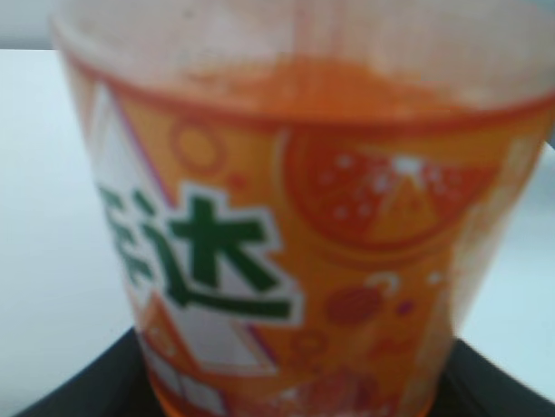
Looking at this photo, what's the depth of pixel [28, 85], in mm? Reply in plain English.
The camera is 354 mm from pixel [28, 85].
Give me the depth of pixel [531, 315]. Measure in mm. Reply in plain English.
It's roughly 198 mm from the lens.
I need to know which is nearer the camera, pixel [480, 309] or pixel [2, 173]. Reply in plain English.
Should be pixel [480, 309].
